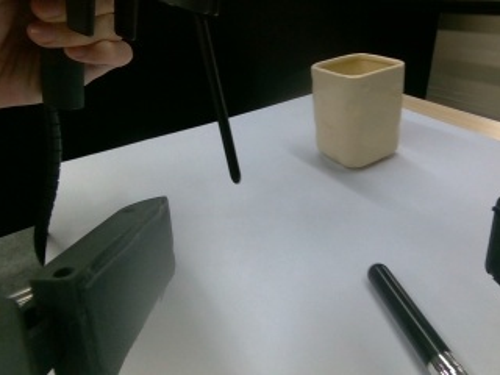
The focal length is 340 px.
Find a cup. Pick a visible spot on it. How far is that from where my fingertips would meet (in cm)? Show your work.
Where the fingertips would meet: pixel (325, 206), depth ≈ 11.2 cm
Cup: pixel (358, 78), depth ≈ 32.9 cm
Ahead = object depth - fingertip depth = 32.9 - 11.2 = 21.7 cm
Right of the fingertips ≈ 4.9 cm
Down from the fingertips ≈ -11.1 cm
Distance = √(ahead² + right² + down²) = √(21.7² + 4.9² + (-11.1)²) = 24.9 cm
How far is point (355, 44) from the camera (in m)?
1.105
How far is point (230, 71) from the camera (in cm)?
88.5
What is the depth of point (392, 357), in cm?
20.2
